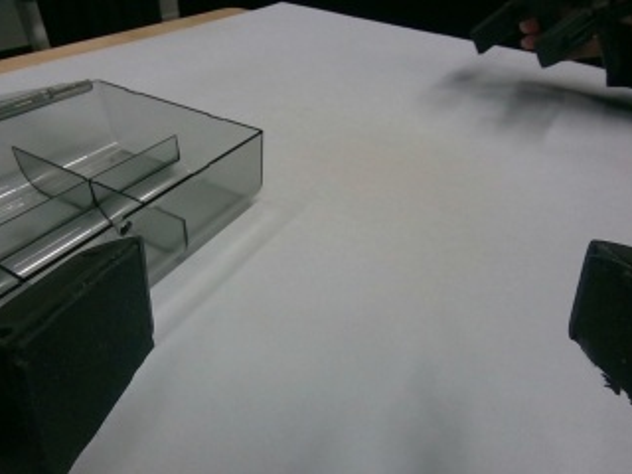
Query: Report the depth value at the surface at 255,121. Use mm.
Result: ~335 mm
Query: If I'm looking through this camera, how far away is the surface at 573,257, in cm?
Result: ~23.1 cm
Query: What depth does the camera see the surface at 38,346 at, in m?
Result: ~0.060 m
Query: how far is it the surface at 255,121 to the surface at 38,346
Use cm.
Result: ~29.4 cm
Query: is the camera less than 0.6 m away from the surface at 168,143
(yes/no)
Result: Yes
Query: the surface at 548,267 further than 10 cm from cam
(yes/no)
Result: Yes
